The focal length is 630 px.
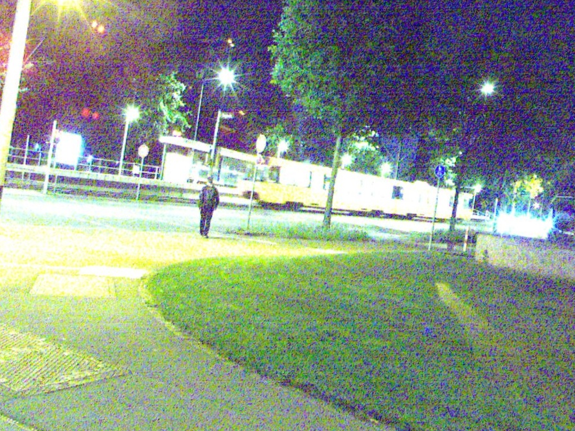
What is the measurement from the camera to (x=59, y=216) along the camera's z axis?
20553 millimetres

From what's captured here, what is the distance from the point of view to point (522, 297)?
21.5 feet

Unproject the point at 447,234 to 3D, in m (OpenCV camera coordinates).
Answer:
(9.37, 1.08, 36.73)

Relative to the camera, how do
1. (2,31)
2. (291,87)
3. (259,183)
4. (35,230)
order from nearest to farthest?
(35,230)
(291,87)
(259,183)
(2,31)

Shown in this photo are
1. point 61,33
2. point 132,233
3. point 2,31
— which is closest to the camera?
point 132,233

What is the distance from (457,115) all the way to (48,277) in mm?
28909

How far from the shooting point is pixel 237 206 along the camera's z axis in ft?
137

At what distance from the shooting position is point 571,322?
19.5ft

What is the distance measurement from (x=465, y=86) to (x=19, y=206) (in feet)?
81.6

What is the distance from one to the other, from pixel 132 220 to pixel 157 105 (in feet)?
116

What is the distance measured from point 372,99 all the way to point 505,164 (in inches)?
588

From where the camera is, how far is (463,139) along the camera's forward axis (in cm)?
3611

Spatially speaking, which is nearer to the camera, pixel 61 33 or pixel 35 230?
pixel 35 230

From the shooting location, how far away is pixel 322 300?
6863mm

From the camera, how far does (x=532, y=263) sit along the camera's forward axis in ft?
26.1

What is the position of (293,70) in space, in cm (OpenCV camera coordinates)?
(26, -551, 2503)

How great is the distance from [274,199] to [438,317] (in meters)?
37.8

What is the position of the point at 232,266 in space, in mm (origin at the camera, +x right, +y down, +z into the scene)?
(-861, 762, 10067)

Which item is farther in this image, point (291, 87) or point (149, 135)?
point (149, 135)

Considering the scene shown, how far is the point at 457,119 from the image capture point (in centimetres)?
3495

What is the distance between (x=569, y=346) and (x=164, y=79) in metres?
53.4

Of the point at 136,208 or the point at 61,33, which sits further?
the point at 61,33

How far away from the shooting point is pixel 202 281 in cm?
857
